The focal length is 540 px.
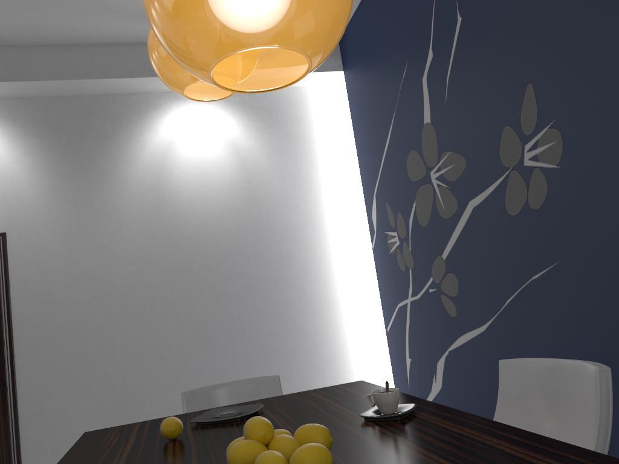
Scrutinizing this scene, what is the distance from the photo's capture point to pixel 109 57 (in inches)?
175

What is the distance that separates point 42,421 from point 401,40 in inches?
154

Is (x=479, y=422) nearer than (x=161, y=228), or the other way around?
(x=479, y=422)

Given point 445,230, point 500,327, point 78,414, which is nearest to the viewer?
point 500,327

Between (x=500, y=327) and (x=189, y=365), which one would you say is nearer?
(x=500, y=327)

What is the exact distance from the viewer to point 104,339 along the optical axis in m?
4.35

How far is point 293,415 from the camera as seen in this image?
1762 mm

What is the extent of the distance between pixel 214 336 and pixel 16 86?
259 centimetres

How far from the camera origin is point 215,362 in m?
4.52

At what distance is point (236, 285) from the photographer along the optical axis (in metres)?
4.67

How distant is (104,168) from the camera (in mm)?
4578

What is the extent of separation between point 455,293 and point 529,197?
0.97 m

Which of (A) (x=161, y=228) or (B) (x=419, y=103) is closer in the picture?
(B) (x=419, y=103)

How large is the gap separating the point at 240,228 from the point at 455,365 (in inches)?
86.9

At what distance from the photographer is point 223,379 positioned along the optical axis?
4.52m

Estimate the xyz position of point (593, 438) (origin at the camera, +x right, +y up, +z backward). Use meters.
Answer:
(0.89, -0.65, -1.69)

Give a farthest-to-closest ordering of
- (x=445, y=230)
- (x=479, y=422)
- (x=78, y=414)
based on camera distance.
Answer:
(x=78, y=414), (x=445, y=230), (x=479, y=422)

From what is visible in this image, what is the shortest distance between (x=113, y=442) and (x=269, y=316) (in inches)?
116

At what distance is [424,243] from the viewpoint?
12.2 feet

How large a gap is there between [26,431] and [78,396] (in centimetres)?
43

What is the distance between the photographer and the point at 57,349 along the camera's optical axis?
4257mm

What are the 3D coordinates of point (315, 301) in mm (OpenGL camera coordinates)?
(57, -621, -4812)

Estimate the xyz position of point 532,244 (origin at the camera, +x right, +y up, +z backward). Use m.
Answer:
(1.09, -0.06, -2.61)
